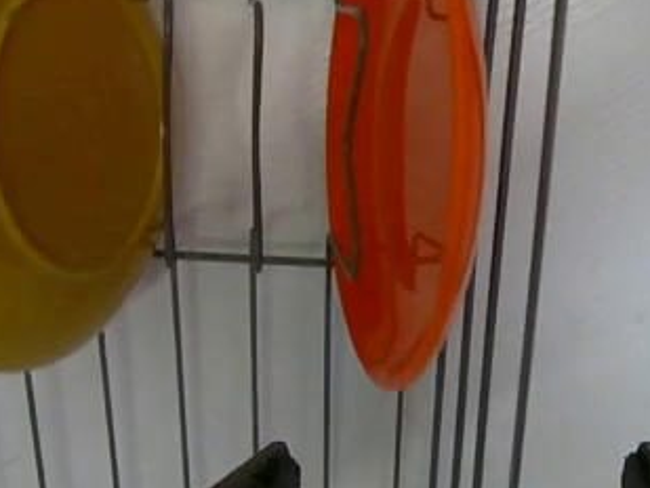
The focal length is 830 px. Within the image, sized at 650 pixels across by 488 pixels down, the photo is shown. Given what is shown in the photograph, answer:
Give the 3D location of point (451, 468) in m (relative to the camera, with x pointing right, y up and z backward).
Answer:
(0.057, -0.101, -0.364)

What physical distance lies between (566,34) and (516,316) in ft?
0.38

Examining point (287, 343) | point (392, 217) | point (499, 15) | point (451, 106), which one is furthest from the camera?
point (287, 343)

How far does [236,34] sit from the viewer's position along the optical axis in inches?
12.85

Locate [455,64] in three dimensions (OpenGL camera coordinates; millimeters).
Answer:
(30, 41, -193)

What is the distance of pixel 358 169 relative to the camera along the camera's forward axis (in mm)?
268

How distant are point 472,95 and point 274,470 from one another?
3.98 inches

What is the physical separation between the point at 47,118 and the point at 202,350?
0.461ft

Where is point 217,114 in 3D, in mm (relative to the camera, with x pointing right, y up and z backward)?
(-39, 49, -334)

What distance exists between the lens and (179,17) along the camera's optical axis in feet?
1.07

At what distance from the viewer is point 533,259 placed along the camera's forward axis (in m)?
0.34

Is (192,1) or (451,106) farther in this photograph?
(192,1)

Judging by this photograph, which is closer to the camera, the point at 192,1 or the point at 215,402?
the point at 192,1

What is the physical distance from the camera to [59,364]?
14.59 inches

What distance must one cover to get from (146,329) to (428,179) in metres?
0.19

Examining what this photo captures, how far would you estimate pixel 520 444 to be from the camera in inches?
14.12

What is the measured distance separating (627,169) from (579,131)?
1.00 inches

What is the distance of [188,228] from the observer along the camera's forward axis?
0.35 m

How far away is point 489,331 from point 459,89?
172mm

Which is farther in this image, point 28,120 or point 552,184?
point 552,184

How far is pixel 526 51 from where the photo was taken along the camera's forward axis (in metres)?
0.32

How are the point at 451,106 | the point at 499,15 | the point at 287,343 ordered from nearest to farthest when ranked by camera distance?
the point at 451,106 < the point at 499,15 < the point at 287,343

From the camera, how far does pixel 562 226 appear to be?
13.10 inches
